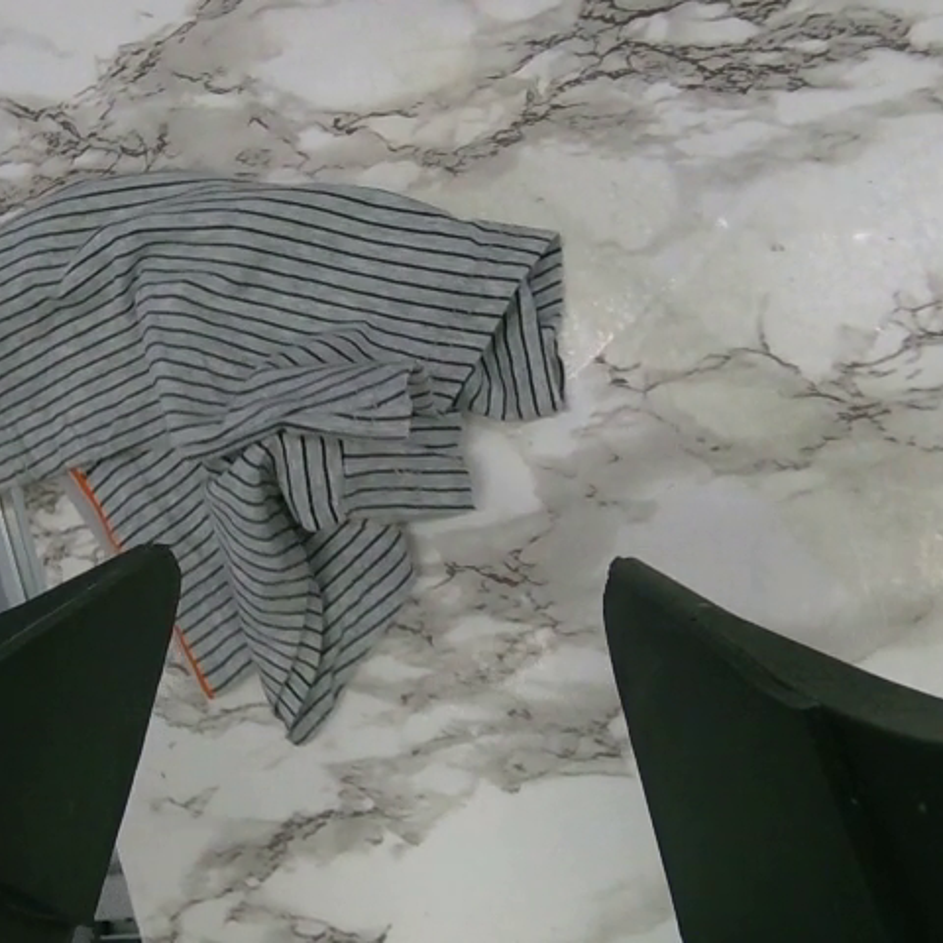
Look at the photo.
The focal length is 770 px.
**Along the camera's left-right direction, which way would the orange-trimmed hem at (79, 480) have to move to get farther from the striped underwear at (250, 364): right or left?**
Left.

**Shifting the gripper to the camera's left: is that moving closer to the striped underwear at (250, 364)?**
Yes.

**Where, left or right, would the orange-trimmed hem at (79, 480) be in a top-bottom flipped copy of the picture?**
Left.

